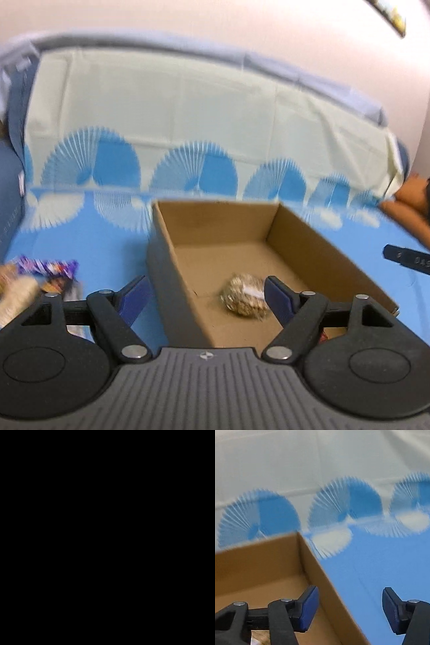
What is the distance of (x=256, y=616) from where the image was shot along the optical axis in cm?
8.8

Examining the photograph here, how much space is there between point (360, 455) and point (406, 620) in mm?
706

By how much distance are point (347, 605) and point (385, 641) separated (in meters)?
0.114

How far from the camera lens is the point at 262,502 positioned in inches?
26.10

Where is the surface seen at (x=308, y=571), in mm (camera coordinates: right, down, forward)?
(-29, 69, 433)

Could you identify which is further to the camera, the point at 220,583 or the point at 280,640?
the point at 220,583

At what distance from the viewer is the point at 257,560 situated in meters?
0.437

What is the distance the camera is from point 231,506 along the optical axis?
63.8 centimetres

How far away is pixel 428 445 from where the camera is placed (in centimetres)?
75.6

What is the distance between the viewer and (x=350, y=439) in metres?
0.687

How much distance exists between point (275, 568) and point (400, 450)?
2.048ft

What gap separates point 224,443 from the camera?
59.7 cm

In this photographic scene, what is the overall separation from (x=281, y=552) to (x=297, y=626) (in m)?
0.360

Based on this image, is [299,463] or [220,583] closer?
[220,583]

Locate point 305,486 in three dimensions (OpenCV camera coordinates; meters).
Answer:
(-0.057, -0.164, 0.686)

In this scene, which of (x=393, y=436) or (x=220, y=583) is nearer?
(x=220, y=583)

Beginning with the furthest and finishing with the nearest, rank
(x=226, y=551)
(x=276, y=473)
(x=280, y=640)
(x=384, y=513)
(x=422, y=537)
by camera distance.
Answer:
1. (x=384, y=513)
2. (x=276, y=473)
3. (x=422, y=537)
4. (x=226, y=551)
5. (x=280, y=640)

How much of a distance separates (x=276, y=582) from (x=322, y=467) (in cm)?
40.8

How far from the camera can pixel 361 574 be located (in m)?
0.484

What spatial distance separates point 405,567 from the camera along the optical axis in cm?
47.6

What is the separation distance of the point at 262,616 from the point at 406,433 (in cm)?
85.2

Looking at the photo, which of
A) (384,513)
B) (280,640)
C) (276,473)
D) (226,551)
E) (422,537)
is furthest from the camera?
(384,513)

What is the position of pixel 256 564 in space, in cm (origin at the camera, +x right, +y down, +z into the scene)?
(-14.2, 5.6, 43.9)
